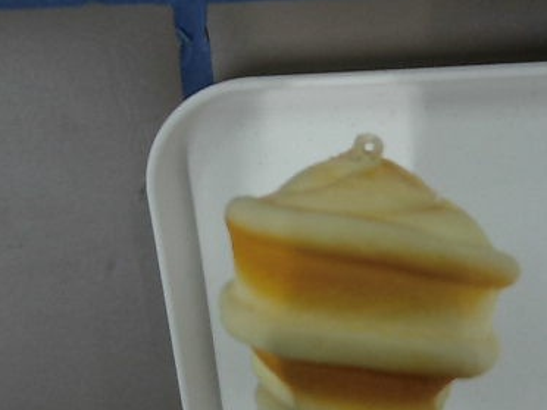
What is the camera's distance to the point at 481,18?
193 mm

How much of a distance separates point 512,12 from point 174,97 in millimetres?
104

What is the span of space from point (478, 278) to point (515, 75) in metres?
0.084

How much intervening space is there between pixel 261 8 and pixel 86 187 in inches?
3.26

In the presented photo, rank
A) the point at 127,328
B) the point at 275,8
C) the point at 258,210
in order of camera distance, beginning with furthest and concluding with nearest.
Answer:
the point at 127,328
the point at 275,8
the point at 258,210

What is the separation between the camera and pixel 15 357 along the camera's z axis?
0.844ft

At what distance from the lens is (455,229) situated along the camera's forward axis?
14.0 centimetres

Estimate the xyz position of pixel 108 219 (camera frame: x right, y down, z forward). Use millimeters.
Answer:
(-55, 5, 231)

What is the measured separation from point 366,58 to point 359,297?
0.094 meters

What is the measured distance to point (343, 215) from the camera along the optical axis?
137 millimetres

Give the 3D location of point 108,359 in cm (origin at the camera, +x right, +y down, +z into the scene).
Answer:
(-6.0, 5.6, 25.4)

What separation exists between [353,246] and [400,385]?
2.9cm

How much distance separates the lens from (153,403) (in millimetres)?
260

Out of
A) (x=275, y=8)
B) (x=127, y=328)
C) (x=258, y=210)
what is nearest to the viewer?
(x=258, y=210)

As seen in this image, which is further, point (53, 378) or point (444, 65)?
point (53, 378)

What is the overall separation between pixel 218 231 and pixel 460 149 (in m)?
0.083

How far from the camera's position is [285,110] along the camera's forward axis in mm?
207

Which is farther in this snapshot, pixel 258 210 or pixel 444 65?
pixel 444 65

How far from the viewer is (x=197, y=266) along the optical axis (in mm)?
230

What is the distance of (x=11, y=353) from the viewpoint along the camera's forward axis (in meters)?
0.257

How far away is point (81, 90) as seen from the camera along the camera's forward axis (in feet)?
0.702

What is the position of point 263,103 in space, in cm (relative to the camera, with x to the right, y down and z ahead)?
(-0.3, -3.1, 20.7)

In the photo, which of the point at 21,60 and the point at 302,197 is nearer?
the point at 302,197
